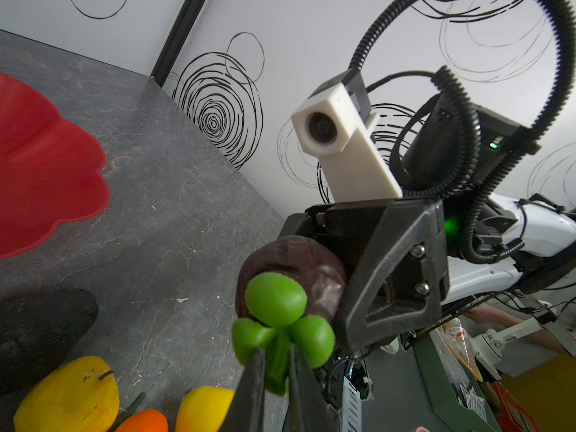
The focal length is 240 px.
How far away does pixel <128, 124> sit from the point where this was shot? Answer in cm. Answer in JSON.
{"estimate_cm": 46.0}
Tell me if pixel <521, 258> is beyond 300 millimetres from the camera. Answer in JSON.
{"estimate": true}
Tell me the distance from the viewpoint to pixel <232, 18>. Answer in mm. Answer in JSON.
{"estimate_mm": 653}
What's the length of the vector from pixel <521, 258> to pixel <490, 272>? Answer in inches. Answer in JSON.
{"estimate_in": 1.7}
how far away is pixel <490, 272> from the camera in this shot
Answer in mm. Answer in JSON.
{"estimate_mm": 386}
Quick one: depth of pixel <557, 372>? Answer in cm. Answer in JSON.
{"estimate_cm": 107.1}
